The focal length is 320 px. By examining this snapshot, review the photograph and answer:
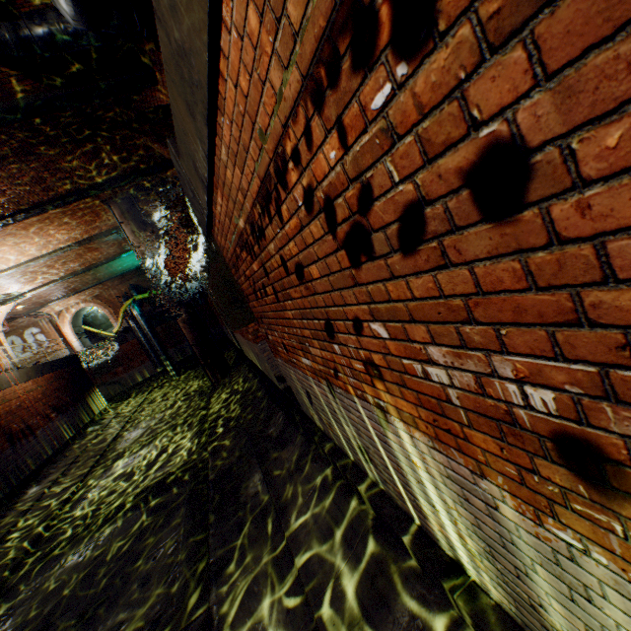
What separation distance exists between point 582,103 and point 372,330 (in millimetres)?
1230

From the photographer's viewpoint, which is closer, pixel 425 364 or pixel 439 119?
pixel 439 119

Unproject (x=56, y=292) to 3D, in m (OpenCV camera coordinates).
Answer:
(-18.93, -1.69, 23.08)

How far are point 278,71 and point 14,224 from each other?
49.7ft

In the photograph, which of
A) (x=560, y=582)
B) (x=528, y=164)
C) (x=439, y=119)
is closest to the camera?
(x=528, y=164)

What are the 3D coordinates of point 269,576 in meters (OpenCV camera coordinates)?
(-0.56, 3.19, 3.85)

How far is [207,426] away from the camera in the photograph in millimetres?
10891

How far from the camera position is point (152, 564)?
570cm

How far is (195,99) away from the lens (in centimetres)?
213

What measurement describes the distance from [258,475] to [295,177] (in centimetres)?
577

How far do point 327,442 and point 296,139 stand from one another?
415cm

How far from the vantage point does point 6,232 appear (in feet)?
41.4

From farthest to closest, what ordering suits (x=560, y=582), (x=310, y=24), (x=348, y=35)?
(x=560, y=582), (x=310, y=24), (x=348, y=35)

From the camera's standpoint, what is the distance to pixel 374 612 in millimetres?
2670

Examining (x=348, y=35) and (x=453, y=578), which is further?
(x=453, y=578)

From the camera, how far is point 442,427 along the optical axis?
1.52 m

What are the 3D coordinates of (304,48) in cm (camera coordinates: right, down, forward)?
(-4, -89, 106)

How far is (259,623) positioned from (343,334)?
11.7 ft

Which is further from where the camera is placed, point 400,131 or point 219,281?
point 219,281

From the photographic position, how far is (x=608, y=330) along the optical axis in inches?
26.2

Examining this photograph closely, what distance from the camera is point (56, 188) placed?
11172mm

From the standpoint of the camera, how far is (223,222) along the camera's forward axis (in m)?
3.78

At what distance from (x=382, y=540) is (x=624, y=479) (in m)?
2.81
